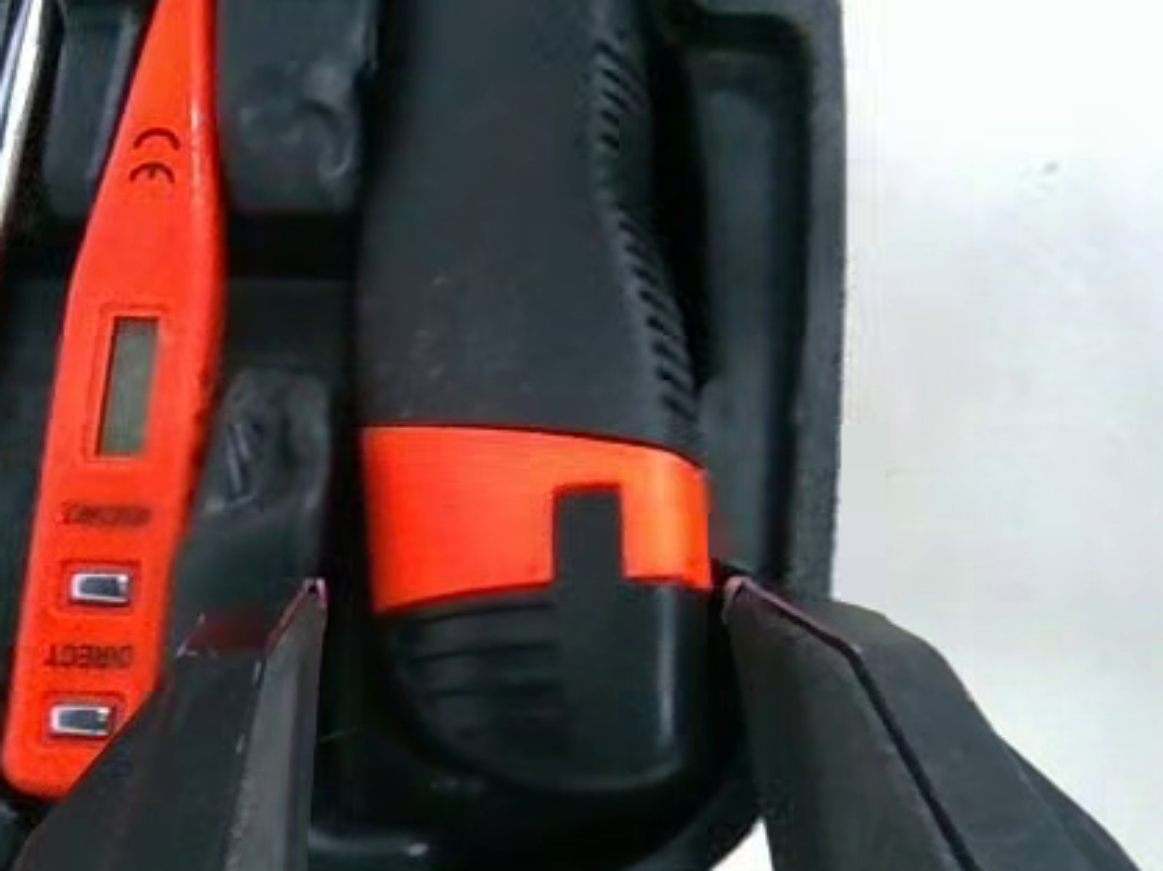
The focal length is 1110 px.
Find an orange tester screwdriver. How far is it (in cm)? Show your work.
Position in the image: (137, 375)
Edge pixels: (61, 335), (217, 359)
Size in pixels = sqrt((217 - 61)^2 + (359 - 335)^2) = 158 px
True size ≈ 1.7 cm
Depth = focal length * true size / size in pixels = 1110 * 1.7 / 158 = 11.9 cm
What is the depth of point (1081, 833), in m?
0.065
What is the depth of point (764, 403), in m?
0.111
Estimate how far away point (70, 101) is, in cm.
13.1
